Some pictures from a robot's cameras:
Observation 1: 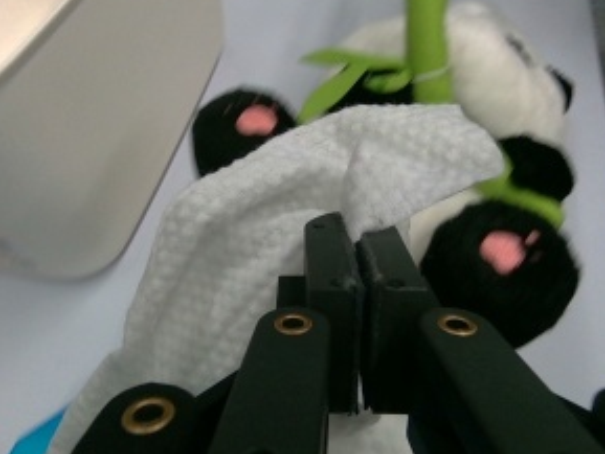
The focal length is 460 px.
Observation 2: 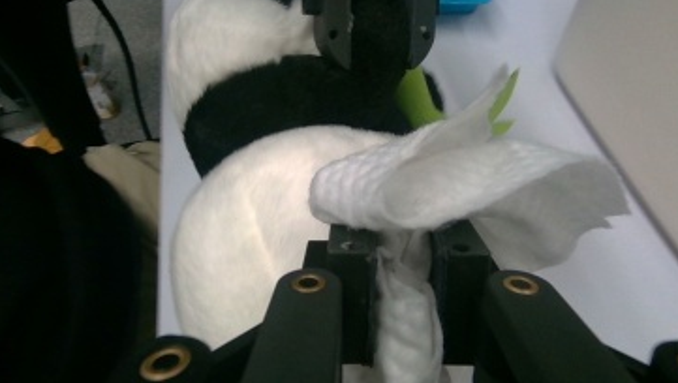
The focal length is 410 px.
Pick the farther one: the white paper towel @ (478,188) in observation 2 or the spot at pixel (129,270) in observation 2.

The spot at pixel (129,270) in observation 2, by depth.

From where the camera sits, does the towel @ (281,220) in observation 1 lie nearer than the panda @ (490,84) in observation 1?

Yes

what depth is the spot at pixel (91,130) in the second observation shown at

Around 55.3 cm.

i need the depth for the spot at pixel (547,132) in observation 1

22.8 cm from the camera.

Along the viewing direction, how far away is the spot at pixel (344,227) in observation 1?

Close to 10.7 cm.

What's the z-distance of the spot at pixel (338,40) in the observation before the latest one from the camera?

Depth: 38.5 cm.

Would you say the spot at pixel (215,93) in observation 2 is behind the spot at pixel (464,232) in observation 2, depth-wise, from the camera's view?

Yes

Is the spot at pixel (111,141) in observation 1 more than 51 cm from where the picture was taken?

No

